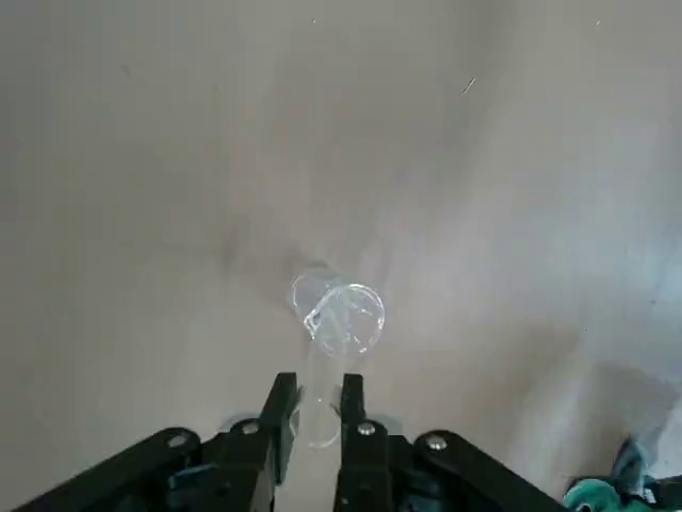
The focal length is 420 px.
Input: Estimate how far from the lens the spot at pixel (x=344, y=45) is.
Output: About 0.274 m
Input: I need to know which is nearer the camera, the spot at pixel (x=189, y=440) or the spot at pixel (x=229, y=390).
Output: The spot at pixel (x=189, y=440)
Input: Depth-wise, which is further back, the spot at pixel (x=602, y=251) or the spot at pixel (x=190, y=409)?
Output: The spot at pixel (x=602, y=251)
